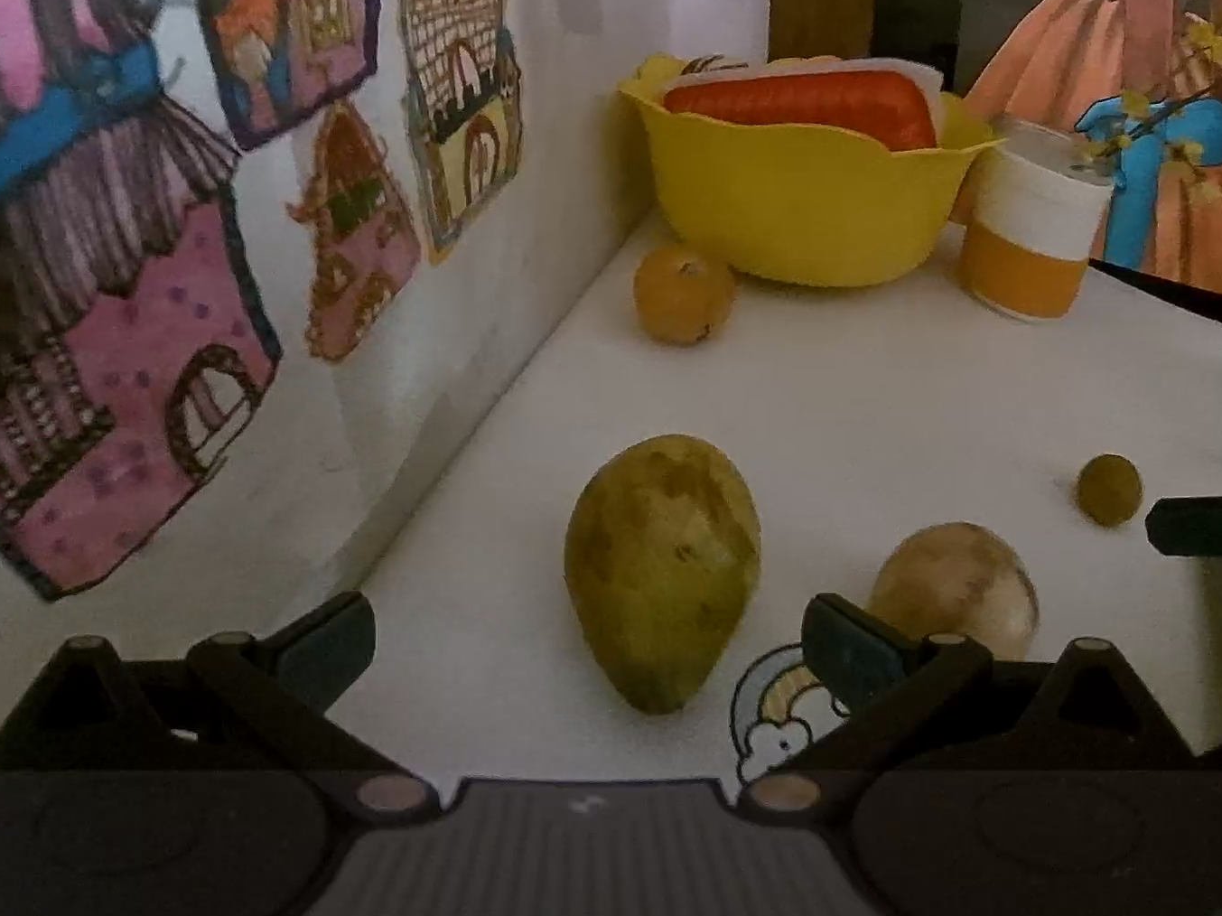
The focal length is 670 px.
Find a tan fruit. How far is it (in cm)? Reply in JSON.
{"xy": [685, 292], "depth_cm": 28.6}
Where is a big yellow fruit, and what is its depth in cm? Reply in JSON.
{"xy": [660, 557], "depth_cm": 15.3}
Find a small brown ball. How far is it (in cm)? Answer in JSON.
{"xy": [1106, 492], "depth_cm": 20.1}
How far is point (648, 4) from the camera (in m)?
0.357
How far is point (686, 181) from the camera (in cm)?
31.4
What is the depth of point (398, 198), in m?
0.163
